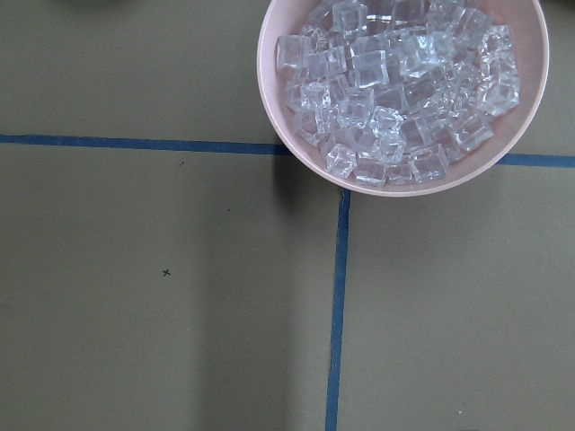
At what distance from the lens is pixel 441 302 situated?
1.236 ft

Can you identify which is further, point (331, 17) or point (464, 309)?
point (464, 309)

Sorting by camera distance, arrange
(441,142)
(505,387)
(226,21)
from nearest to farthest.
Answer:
(441,142) < (505,387) < (226,21)

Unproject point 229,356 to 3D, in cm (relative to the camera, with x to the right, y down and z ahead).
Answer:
(-5.6, 13.5, 39.4)

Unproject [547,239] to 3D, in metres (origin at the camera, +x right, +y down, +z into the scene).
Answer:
(0.231, 0.022, 0.370)

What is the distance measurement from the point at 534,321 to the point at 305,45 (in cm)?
31.1

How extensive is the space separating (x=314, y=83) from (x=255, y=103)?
0.278 feet

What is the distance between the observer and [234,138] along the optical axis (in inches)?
15.93

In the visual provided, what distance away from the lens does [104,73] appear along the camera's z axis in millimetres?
422

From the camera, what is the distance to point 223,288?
0.398 metres

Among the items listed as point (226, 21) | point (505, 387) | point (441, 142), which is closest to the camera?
point (441, 142)

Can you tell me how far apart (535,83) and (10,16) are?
0.505 m

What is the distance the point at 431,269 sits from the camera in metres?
0.379

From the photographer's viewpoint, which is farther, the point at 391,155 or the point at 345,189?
the point at 345,189

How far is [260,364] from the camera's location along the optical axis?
0.391 m

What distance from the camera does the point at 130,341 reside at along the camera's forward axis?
1.330 feet

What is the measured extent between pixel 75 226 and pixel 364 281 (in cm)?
29.1

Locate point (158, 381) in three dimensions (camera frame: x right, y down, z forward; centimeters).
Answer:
(-12.5, 16.1, 40.0)

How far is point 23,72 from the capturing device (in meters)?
0.432

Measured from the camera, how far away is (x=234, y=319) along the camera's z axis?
15.58 inches

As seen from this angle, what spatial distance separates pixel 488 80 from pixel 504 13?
1.98 inches

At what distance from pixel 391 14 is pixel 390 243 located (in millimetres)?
194

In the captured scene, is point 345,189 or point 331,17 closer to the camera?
point 331,17
